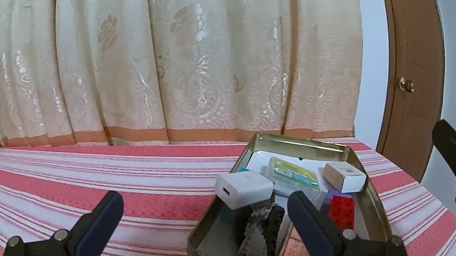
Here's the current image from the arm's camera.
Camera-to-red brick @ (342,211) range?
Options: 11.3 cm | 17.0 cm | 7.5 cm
17.0 cm
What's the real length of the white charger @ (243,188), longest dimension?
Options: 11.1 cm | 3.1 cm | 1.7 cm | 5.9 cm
5.9 cm
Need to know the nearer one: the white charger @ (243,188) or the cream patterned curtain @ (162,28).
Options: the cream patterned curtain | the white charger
the white charger
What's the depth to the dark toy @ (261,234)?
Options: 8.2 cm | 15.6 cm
15.6 cm
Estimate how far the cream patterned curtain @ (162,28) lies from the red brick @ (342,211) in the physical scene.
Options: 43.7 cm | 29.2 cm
43.7 cm
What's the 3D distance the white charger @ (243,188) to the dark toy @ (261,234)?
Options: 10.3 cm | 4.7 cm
4.7 cm
